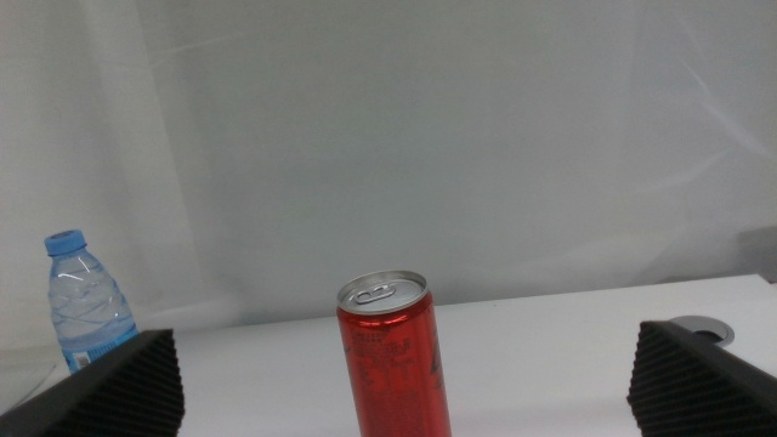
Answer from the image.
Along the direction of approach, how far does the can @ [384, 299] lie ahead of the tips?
Looking down the gripper's axis, the fingertips are behind the can @ [384, 299] by 7 inches.
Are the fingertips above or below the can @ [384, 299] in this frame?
The fingertips appear below the can @ [384, 299] in the frame.
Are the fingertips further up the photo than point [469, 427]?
Yes.
